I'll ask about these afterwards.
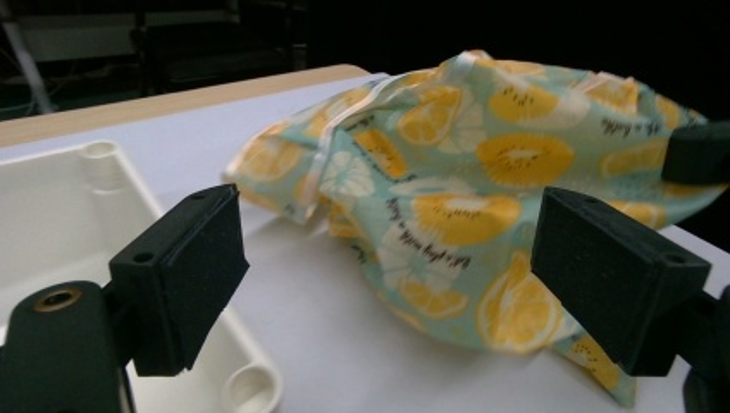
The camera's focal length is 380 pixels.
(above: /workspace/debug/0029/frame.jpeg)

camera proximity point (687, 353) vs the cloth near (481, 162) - Point (687, 353)
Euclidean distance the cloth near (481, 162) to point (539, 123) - 3.2 centimetres
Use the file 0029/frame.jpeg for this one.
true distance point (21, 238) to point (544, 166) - 28.9 centimetres
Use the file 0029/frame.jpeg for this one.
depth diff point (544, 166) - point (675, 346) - 11.2 centimetres
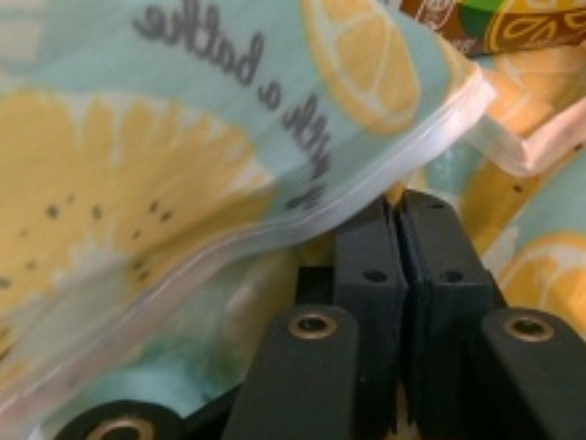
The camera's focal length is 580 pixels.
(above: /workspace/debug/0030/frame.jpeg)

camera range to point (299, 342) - 6.9 centimetres
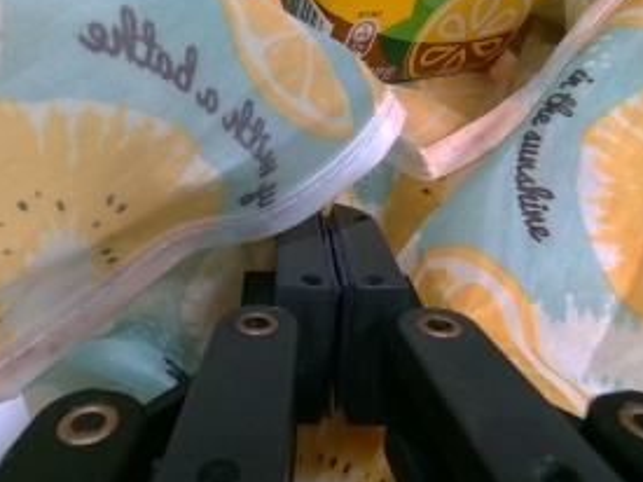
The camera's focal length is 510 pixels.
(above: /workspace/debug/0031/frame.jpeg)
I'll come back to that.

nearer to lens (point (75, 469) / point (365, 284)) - Point (75, 469)
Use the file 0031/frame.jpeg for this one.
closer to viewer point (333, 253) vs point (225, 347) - Point (225, 347)
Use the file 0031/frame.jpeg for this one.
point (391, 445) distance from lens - 7.8 centimetres
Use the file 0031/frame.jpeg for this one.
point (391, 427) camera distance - 7.8 centimetres
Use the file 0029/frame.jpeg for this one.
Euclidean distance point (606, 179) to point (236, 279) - 17.6 centimetres
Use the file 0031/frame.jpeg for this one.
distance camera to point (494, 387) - 6.2 centimetres
